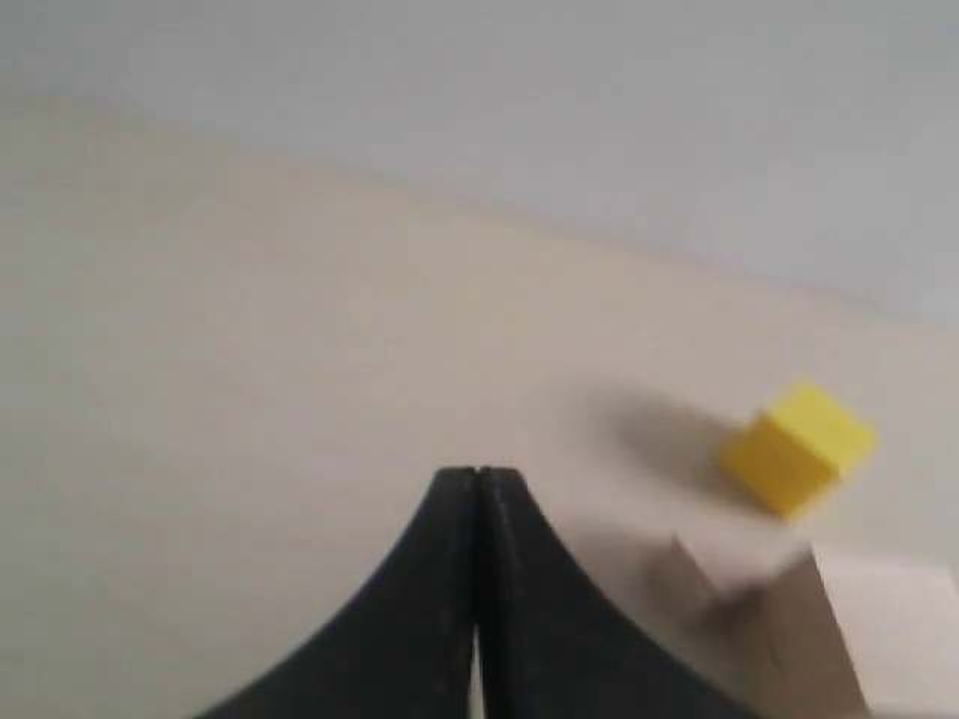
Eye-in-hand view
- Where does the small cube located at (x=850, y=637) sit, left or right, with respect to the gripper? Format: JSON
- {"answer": "right"}
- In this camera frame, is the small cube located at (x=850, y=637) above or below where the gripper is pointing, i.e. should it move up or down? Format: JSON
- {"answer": "down"}
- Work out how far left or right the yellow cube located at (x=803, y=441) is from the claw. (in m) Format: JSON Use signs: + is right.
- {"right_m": 0.192}
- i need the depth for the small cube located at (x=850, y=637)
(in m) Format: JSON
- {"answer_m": 0.318}
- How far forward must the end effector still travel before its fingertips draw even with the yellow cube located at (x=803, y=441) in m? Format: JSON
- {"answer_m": 0.288}
